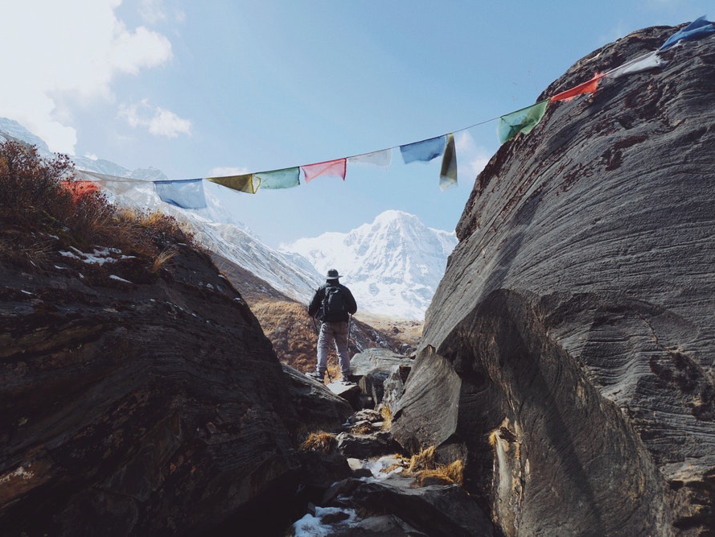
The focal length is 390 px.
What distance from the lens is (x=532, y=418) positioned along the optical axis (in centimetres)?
477

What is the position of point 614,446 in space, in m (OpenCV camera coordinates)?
(2.44, 1.69, 3.80)

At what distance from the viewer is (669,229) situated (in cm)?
433

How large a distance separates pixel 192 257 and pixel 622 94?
7703mm

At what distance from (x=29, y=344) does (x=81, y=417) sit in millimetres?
875

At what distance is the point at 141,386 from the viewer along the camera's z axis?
4.31 m

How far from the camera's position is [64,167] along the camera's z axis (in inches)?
236

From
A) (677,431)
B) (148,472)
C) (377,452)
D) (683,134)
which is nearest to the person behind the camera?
(677,431)

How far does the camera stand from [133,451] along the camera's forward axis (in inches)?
159

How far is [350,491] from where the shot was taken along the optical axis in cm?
510

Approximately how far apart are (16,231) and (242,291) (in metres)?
39.8

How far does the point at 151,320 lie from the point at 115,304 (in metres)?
0.46

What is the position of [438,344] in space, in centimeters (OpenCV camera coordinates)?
(141, 132, 684)

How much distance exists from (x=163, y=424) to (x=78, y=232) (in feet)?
10.2

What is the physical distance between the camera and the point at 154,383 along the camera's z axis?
4.40 meters

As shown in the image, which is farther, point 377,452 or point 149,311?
point 377,452

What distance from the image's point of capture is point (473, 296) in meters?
6.28

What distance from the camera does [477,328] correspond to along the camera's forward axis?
579 centimetres

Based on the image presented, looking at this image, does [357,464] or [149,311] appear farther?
[357,464]

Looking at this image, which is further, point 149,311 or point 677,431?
point 149,311

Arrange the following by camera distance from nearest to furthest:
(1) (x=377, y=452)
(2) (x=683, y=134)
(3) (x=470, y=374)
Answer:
(2) (x=683, y=134) → (3) (x=470, y=374) → (1) (x=377, y=452)

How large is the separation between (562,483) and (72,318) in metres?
5.52

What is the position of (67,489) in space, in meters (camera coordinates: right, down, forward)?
(-2.72, 2.07, 3.55)
